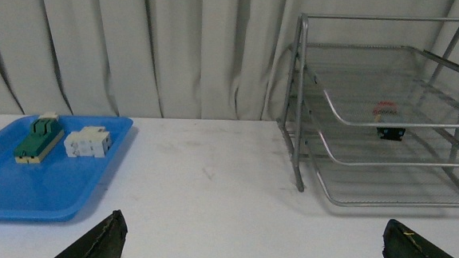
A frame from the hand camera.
What's the minimum gripper opening that fits around the white block (cm)?
Close to 8.3 centimetres.
Could you estimate how far the green-and-cream switch is from the camera (cm)?
Maybe 60.8 centimetres.
Distance of the white block from the lens (cm)?
Roughly 59.3 centimetres from the viewpoint.
i need the depth for the blue tray
Use cm.
Estimated at 55.5 centimetres.
